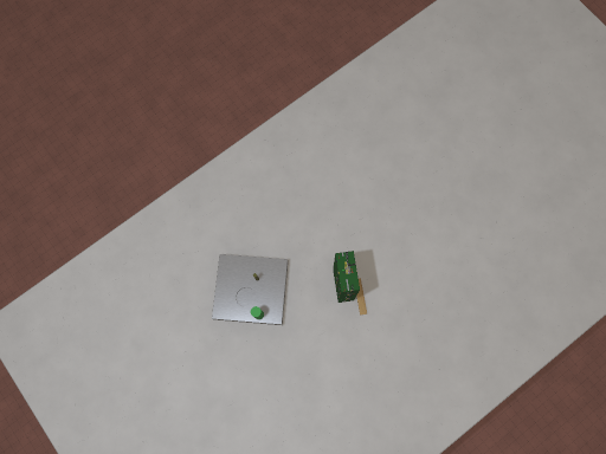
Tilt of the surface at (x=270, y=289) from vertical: 90 degrees
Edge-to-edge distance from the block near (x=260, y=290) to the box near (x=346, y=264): 84 millimetres
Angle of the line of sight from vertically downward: 14 degrees
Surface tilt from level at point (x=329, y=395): 0 degrees
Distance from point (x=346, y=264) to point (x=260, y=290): 200 millimetres
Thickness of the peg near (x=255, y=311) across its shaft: 18 millimetres
